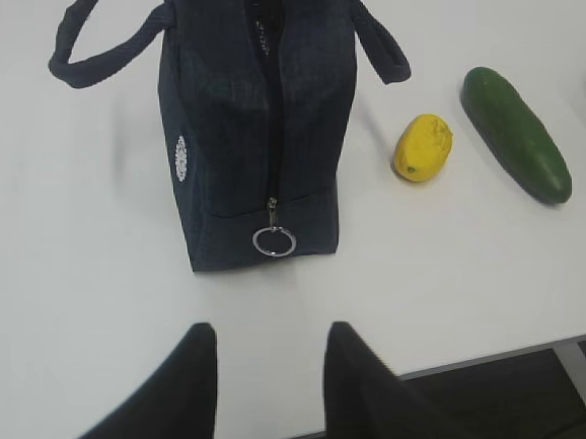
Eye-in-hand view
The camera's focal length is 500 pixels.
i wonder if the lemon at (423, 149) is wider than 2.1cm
yep
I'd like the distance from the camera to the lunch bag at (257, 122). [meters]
0.307m
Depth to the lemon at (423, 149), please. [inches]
19.0in
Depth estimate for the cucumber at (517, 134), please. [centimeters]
50.2cm
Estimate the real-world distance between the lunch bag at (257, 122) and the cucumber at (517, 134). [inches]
12.8in
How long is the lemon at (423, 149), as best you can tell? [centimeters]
7.2cm
